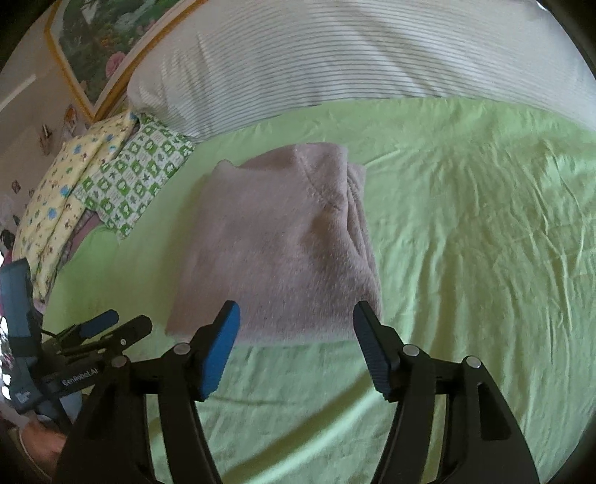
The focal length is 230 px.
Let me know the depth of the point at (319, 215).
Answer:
Roughly 9.2 inches
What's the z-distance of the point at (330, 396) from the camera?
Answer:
Roughly 7.0 inches
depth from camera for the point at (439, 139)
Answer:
Roughly 12.4 inches
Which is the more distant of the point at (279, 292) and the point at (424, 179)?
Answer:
The point at (424, 179)
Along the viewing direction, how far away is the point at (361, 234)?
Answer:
Roughly 8.6 inches
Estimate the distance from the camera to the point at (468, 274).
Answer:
Roughly 7.6 inches
